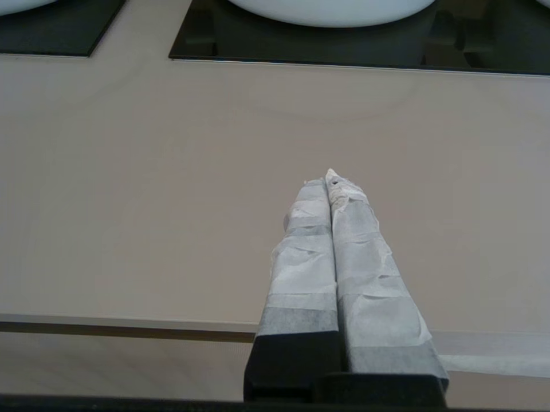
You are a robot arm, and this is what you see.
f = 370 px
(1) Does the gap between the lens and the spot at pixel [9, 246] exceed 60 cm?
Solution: Nope.
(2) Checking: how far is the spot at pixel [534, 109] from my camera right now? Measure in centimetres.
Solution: 32.2 cm.
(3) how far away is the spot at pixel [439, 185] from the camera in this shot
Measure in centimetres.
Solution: 28.0 cm.
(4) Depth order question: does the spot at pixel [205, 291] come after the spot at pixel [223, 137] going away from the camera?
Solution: Nope.
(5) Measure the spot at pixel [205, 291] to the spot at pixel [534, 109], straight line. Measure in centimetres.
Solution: 32.7 cm.
